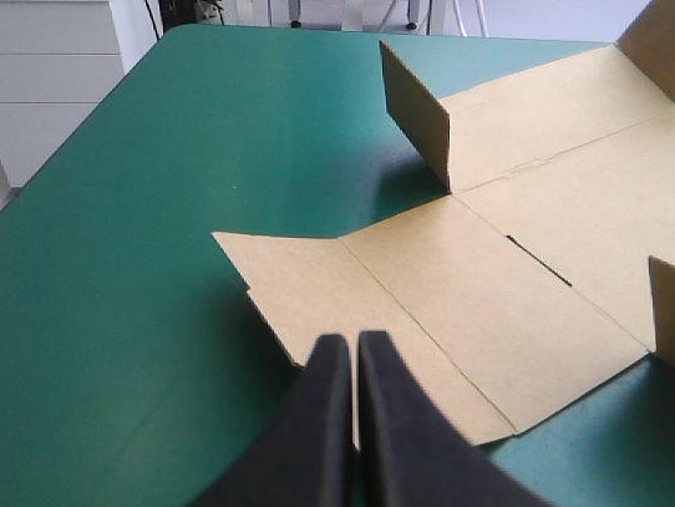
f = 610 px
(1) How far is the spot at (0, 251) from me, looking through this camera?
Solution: Roughly 41.6 cm.
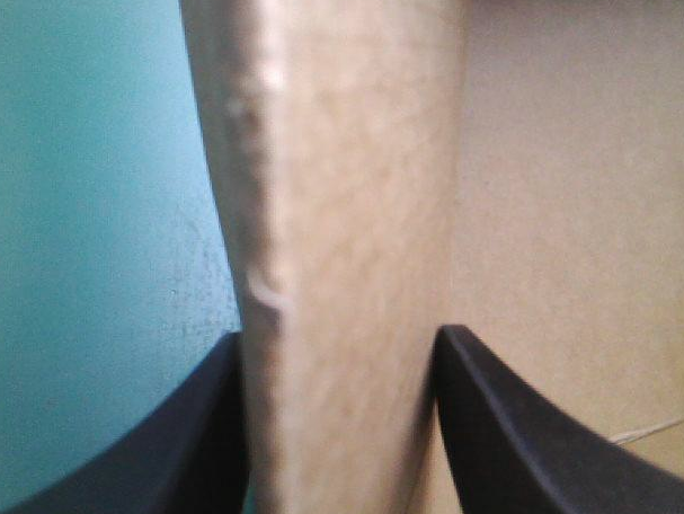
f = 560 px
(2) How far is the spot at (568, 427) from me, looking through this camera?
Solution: Roughly 8.0 cm.
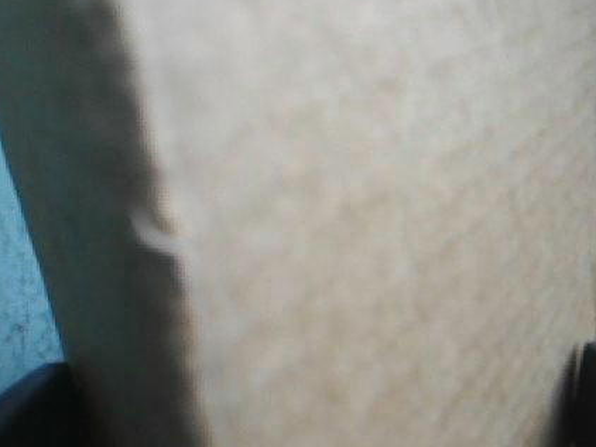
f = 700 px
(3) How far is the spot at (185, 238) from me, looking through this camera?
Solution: Roughly 6.3 cm.
